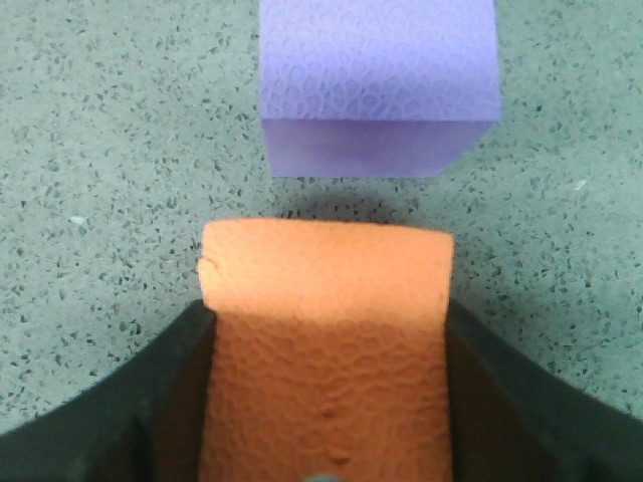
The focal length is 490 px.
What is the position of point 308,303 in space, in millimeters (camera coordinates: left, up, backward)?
(3, -18, -103)

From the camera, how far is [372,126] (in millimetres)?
126

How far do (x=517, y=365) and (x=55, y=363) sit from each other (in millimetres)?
148

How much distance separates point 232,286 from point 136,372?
0.028 meters

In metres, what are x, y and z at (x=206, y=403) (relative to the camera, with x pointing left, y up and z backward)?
(0.023, -0.037, -0.100)

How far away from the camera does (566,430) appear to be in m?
0.067

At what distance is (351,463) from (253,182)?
0.108 meters

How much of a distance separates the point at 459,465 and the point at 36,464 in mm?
72

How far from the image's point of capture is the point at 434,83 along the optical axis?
124 mm

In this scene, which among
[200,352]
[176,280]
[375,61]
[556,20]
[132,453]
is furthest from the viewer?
[556,20]

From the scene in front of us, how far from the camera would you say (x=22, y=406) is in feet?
0.535

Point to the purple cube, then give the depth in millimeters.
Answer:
(379,85), 123 millimeters

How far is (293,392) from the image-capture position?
9.9cm

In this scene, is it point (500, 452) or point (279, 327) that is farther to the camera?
point (279, 327)

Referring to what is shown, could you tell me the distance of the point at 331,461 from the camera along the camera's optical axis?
9.5 cm

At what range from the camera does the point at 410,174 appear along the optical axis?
175 millimetres

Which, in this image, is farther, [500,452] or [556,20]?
[556,20]

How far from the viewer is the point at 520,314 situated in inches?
6.93

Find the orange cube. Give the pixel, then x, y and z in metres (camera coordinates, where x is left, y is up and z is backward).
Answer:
(328,331), at (-0.001, -0.023, -0.101)
